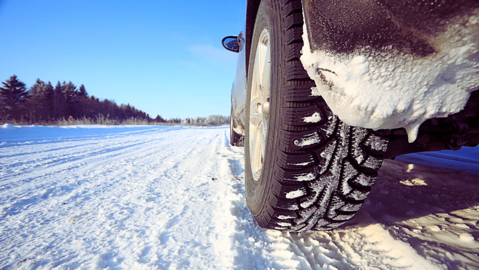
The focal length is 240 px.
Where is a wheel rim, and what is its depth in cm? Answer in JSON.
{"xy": [260, 103], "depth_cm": 67.7}
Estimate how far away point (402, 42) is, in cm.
40.3
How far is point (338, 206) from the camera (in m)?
0.54
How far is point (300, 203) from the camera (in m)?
0.53
